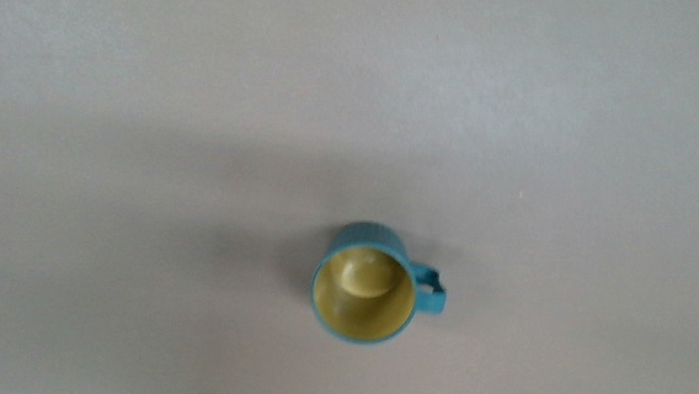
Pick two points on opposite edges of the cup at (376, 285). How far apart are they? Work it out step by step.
Physical size ≈ 8.4 cm
Edges: (332, 333), (406, 254)
Size in the image = √((406 − 332)² + (333 − 254)²) = 108 px
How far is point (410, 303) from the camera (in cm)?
37.1
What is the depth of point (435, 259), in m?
0.445
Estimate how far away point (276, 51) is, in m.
0.407
